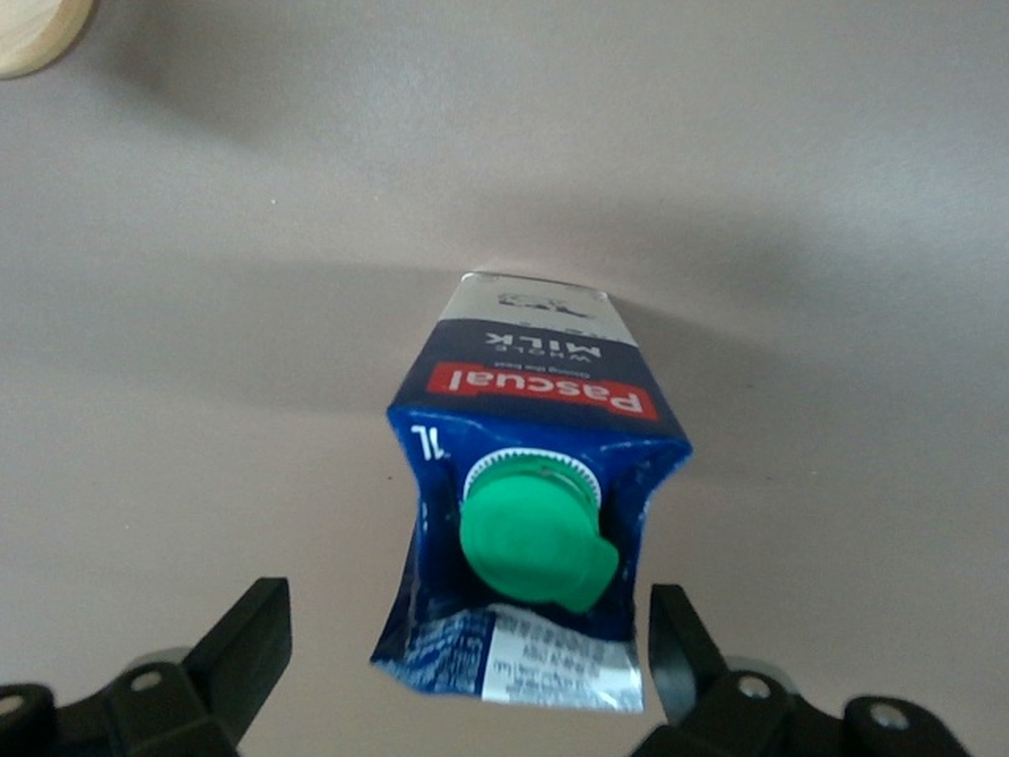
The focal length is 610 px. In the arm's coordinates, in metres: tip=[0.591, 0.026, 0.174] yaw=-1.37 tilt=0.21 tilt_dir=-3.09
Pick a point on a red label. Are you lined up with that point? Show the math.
Red label: at (464, 379)
Spot straight below the gripper: (471, 616)
Error right in the picture ≈ -0.001 m
Error up in the picture ≈ 0.062 m
Picture right, in the arm's axes = (cos(yaw), sin(yaw)) = (cos(-1.37), sin(-1.37)) = (0.199, -0.980)
Picture up, in the arm's axes = (-sin(yaw), cos(yaw)) = (0.980, 0.199)
Move = error right × picture right + error up × picture up = -0.001 × (0.199, -0.980) + 0.062 × (0.980, 0.199) = (0.061, 0.013) m
New position = tip + move = (0.591, 0.026) + (0.061, 0.013) = (0.652, 0.039) m
Distance to move = √(0.061² + 0.013²) = 0.062 m
Lined up (within 0.02 m)? 0.062 ≥ 0.02, so no
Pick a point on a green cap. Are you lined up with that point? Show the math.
Green cap: at (530, 536)
Spot straight below the gripper: (471, 616)
Error right in the picture ≈ 0.016 m
Error up in the picture ≈ 0.038 m
Picture right, in the arm's axes = (cos(yaw), sin(yaw)) = (cos(-1.37), sin(-1.37)) = (0.199, -0.980)
Picture up, in the arm's axes = (-sin(yaw), cos(yaw)) = (0.980, 0.199)
Move = error right × picture right + error up × picture up = 0.016 × (0.199, -0.980) + 0.038 × (0.980, 0.199) = (0.040, -0.008) m
New position = tip + move = (0.591, 0.026) + (0.040, -0.008) = (0.631, 0.018) m
Distance to move = √(0.040² + (-0.008)²) = 0.041 m
Lined up (within 0.02 m)? 0.041 ≥ 0.02, so no
